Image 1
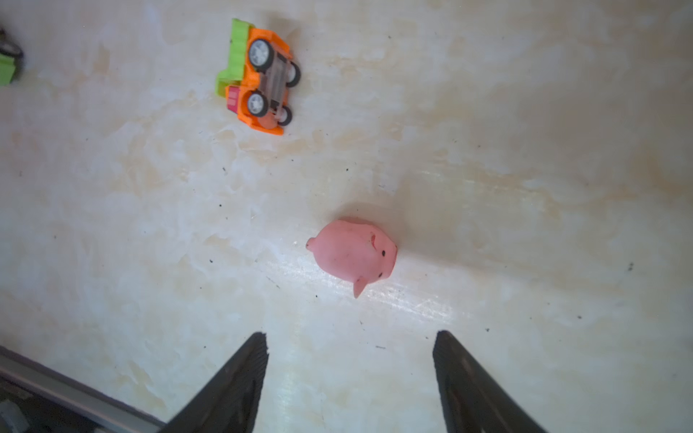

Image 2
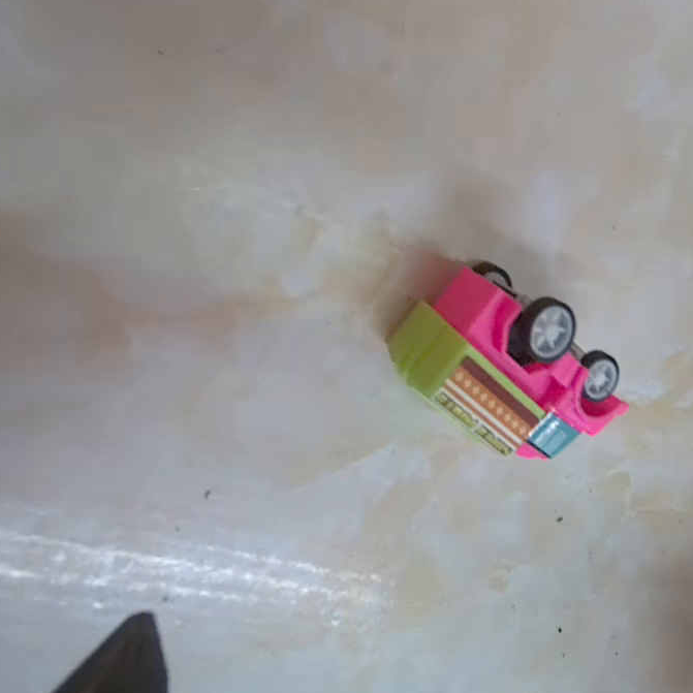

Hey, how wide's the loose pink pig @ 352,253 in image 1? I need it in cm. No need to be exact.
4 centimetres
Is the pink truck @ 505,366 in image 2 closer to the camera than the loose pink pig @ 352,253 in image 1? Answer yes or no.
no
